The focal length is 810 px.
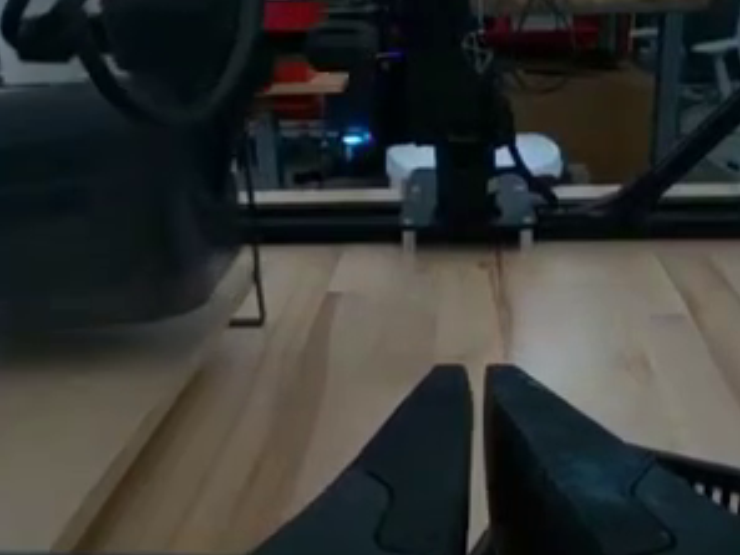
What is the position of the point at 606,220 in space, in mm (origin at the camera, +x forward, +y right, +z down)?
(728, 218, -52)

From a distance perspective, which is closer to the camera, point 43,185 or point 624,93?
point 43,185

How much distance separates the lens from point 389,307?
60.7cm

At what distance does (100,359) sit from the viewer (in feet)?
1.601

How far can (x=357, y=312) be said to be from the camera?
0.599m

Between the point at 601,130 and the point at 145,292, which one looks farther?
the point at 601,130

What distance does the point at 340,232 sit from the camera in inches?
29.63

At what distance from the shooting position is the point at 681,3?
214.8 cm

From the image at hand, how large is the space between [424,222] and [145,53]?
1.224 ft

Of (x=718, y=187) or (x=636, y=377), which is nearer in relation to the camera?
(x=636, y=377)

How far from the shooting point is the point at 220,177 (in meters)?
0.474

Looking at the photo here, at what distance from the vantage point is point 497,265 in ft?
2.237

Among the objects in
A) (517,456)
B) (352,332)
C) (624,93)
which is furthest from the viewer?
(624,93)

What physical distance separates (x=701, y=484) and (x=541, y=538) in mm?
264

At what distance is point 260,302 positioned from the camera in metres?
0.608

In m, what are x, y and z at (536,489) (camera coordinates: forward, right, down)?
(0.080, 0.017, 0.021)

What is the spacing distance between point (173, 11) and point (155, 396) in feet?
0.654

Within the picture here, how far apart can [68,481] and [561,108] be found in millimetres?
2342

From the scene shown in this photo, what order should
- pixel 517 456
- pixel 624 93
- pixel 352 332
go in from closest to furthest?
pixel 517 456, pixel 352 332, pixel 624 93

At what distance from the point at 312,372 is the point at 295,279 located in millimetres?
163

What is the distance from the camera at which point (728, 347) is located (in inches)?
20.69

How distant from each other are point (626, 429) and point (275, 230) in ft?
1.348

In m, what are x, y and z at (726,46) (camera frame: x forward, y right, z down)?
(3.106, 1.416, -0.920)
